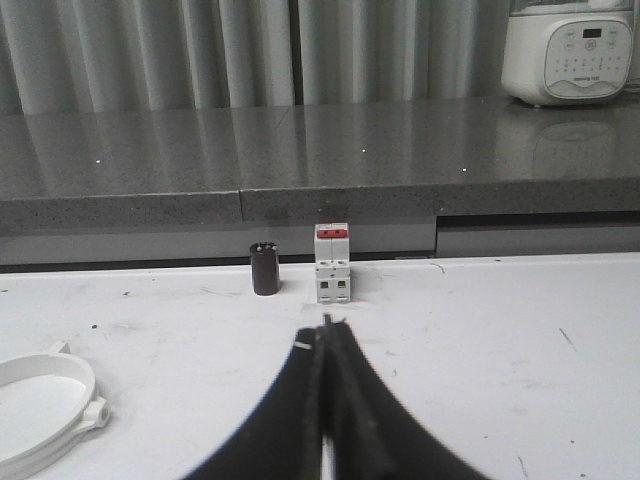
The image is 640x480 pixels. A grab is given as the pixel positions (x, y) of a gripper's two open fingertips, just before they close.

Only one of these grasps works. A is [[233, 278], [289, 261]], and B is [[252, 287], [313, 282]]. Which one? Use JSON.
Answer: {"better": "A", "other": "misses"}

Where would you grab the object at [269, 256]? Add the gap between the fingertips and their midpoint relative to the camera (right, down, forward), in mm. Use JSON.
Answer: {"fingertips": [[243, 275], [289, 270]], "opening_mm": 50, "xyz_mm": [-55, 48, 530]}

